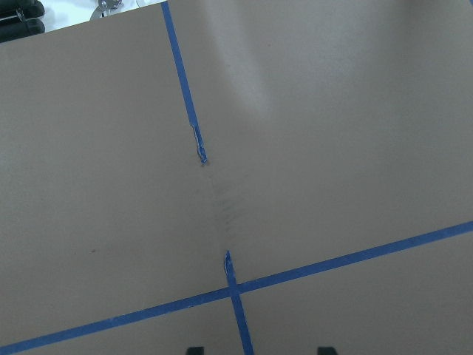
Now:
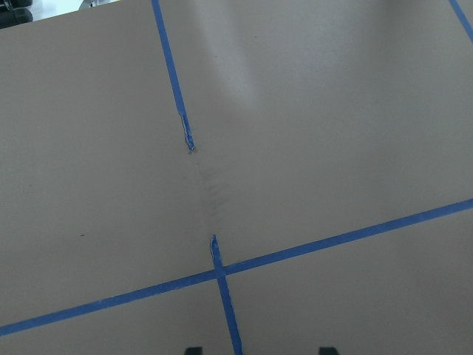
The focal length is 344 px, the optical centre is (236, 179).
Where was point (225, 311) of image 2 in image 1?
[240, 331]
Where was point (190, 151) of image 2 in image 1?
[202, 164]
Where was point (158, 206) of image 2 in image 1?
[170, 221]
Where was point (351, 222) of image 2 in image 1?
[370, 239]
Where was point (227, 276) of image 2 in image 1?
[241, 295]
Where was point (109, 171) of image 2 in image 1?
[120, 184]
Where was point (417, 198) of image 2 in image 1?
[441, 213]
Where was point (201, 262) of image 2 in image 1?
[214, 280]
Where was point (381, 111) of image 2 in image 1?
[401, 121]
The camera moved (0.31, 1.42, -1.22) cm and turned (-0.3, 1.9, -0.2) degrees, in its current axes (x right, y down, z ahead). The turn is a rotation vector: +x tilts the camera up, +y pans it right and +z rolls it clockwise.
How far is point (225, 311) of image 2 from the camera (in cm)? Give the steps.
In image 1: (240, 331)
Lens distortion: small
Corrected for the turn = (240, 331) rotated by (0.3, -1.9, 0.2) degrees = (228, 329)
Disparity in y = 329 - 311 = 18 px
Pixels from centre = 329 - 179 = 150 px
Depth = (focal length · move down - pixels from centre · move ahead) / disparity = (344 · 1.42 - 150 · (-1.22)) / 18 = (488.48 - (-183)) / 18 = 671.48 / 18 = 37.3 cm
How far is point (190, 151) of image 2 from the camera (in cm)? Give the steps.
In image 1: (202, 164)
Lens distortion: small
Corrected for the turn = (202, 164) rotated by (0.3, -1.9, 0.2) degrees = (190, 162)
Disparity in y = 162 - 151 = 11 px
Pixels from centre = 162 - 179 = -17 px
Depth = (focal length · move down - pixels from centre · move ahead) / disparity = (344 · 1.42 - (-17) · (-1.22)) / 11 = (488.48 - 20.74) / 11 = 467.74 / 11 = 42.5 cm
